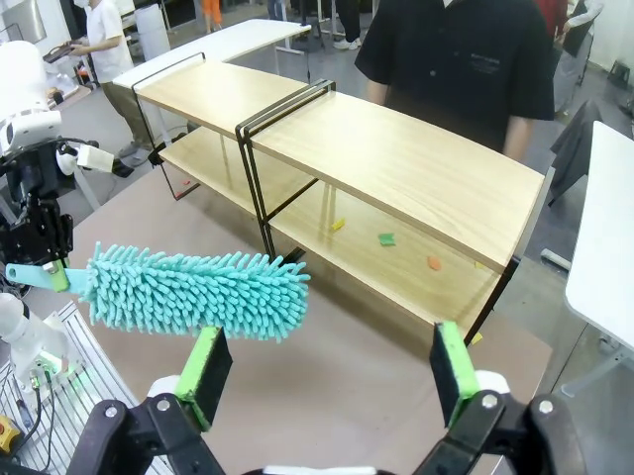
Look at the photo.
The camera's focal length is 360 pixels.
1. I'd like to know how much farther pixel (174,86) is than pixel (402,258) from where the camera is. [mm] Format: JSON
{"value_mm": 102}
2. Is pixel (344,256) less than 300 mm away from where the picture was taken? Format: JSON
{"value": false}
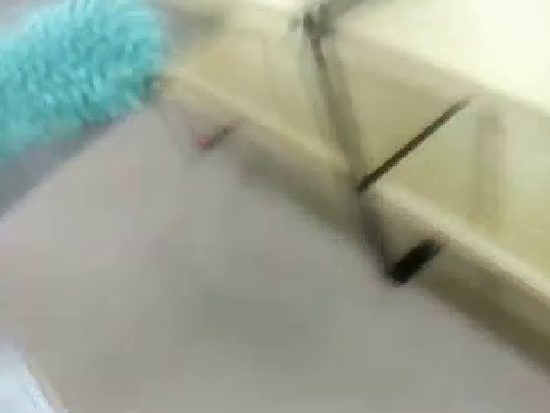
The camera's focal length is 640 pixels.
3. Is pixel (241,202) less than 1100 mm away from where the picture was taken? Format: JSON
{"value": true}
